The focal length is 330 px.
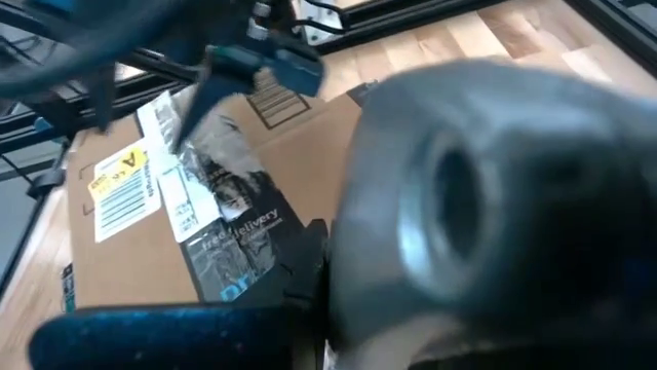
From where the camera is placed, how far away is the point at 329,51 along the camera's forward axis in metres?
0.473

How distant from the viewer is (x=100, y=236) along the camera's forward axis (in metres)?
0.235

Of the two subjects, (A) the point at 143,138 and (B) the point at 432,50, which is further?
(B) the point at 432,50

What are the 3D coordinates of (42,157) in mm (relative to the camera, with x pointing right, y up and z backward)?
(-440, 39, -509)

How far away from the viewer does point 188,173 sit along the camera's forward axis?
9.54 inches

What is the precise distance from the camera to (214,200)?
0.223 metres

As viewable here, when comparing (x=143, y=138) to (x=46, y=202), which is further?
(x=46, y=202)

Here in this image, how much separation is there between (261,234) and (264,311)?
6.70 inches

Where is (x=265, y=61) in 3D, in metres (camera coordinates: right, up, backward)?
(-0.036, 0.071, -0.193)

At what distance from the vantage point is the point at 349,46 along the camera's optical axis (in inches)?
18.62

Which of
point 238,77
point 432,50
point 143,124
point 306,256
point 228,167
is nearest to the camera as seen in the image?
point 306,256

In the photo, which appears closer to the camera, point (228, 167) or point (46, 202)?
point (228, 167)

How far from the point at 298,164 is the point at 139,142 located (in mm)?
147

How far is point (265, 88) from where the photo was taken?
0.288 metres

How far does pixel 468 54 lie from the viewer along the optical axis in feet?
1.334

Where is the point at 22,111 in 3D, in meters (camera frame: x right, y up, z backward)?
(-0.521, 0.122, -0.563)

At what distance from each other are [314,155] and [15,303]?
1.272 ft

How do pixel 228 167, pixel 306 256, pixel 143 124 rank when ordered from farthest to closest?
pixel 143 124
pixel 228 167
pixel 306 256

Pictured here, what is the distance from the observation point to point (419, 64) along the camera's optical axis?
418 mm

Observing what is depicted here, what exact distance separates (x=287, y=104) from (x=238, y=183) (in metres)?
0.082

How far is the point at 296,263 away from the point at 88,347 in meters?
0.046

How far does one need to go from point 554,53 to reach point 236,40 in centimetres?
36.7

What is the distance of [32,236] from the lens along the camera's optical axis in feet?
1.365
